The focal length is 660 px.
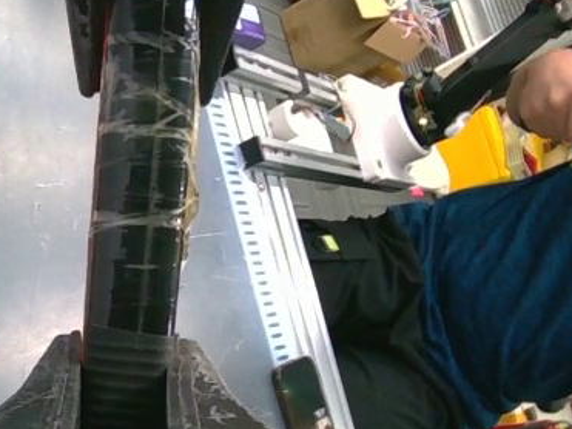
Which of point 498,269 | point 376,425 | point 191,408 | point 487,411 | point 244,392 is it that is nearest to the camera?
point 191,408

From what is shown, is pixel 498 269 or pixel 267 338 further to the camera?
pixel 498 269

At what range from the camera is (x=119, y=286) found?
0.112 metres

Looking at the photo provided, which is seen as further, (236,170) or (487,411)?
(487,411)

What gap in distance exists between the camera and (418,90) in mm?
972

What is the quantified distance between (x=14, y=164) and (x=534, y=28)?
673 millimetres

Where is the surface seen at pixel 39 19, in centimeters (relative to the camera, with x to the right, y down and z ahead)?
(-20.8, -16.6, 54.4)

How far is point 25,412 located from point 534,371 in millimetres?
1001

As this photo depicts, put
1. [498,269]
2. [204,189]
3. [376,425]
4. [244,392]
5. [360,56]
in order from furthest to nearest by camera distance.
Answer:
[360,56] → [498,269] → [376,425] → [204,189] → [244,392]

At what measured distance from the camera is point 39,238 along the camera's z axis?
0.464 metres

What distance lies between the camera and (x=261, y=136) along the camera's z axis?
29.54 inches

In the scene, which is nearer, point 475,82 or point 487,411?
point 475,82

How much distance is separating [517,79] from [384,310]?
33.5 cm

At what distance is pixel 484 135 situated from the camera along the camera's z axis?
346.1 cm

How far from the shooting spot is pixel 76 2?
117 mm

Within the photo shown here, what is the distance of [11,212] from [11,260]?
37 millimetres

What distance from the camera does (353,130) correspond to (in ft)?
3.206

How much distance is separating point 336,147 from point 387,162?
0.089 meters

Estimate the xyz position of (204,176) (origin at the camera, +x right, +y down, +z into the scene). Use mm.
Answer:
(-85, -38, 674)

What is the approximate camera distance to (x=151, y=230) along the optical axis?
113 millimetres

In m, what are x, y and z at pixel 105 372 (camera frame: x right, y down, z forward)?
(-0.032, 0.028, 0.111)

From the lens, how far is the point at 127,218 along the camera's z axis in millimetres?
113

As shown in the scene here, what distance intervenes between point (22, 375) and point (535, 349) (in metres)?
0.765
